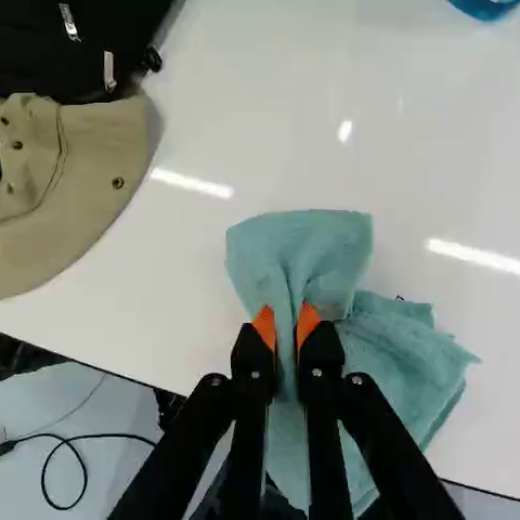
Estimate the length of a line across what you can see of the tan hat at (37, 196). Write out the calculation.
Actual size ~ 17.7 cm
Opposite edges: (37, 98), (37, 285)
Size in pixels = 285 - 98 = 187 px
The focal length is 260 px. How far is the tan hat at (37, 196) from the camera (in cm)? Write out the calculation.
Distance from the camera = focal length * actual size / size in pixels = 260 * 17.7 / 187 = 24.6 cm
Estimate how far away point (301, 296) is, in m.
0.147
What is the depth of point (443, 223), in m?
0.228
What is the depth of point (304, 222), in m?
0.167
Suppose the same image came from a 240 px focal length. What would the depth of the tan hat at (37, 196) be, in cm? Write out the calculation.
Distance from the camera = focal length * actual size / size in pixels = 240 * 17.7 / 187 = 22.7 cm
